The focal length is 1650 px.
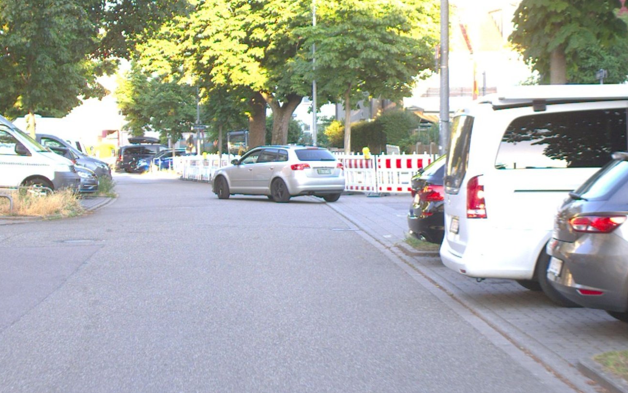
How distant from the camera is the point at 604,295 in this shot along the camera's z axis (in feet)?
38.7

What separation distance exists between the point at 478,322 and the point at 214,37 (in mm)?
58503

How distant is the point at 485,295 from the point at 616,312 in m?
4.45

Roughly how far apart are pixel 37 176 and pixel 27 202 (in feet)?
13.9

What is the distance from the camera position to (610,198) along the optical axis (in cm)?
1286

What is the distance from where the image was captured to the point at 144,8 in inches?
1475

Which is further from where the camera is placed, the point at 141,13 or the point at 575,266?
the point at 141,13

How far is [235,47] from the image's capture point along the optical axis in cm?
6827

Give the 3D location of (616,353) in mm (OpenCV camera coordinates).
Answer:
(2135, 1097, 11771)

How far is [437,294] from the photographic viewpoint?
54.7ft

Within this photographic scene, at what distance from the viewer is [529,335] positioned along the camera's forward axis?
13050 mm

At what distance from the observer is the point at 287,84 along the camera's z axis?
226 ft

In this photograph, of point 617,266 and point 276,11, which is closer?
point 617,266

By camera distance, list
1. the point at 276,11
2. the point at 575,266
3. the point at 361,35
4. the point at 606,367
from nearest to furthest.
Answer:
the point at 606,367
the point at 575,266
the point at 361,35
the point at 276,11

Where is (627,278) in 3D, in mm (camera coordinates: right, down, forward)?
(2216, 574, 11774)

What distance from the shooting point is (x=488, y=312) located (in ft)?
48.5

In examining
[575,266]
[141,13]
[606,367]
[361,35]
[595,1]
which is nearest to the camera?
[606,367]

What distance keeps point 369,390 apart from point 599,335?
10.6 ft

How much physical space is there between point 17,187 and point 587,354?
27410mm

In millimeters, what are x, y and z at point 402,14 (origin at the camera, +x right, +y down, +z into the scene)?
(2907, -5911, 53888)

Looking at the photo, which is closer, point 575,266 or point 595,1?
point 575,266

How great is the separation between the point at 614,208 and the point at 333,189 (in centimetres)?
2820

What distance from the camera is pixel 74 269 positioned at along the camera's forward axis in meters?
19.7
